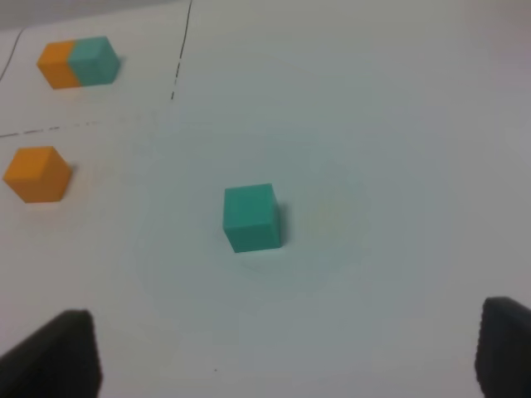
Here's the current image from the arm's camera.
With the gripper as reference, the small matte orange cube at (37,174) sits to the left.
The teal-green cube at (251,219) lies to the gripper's left.
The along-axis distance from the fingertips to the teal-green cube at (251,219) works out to 271 mm.
